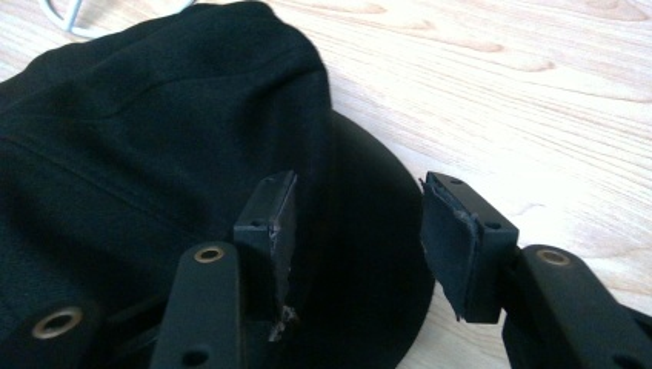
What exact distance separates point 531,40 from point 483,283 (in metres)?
0.22

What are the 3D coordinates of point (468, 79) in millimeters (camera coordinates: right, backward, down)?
(94, -220, -69)

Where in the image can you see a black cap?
(156, 154)

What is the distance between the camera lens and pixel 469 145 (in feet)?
0.67

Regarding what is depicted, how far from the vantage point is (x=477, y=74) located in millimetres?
221

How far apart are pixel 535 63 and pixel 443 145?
0.09m

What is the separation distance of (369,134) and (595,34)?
0.574ft

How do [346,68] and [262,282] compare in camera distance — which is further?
[346,68]

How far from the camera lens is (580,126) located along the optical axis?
20.5 cm

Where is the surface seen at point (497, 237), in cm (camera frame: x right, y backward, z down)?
(3.7, -7.1, 1.1)

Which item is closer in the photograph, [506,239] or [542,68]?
[506,239]

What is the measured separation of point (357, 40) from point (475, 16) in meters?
0.09

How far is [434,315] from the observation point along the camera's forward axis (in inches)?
7.03

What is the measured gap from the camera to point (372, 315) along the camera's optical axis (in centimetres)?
16.7

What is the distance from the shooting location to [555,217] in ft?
0.62

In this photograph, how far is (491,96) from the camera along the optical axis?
215 millimetres

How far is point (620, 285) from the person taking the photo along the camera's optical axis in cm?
17.6
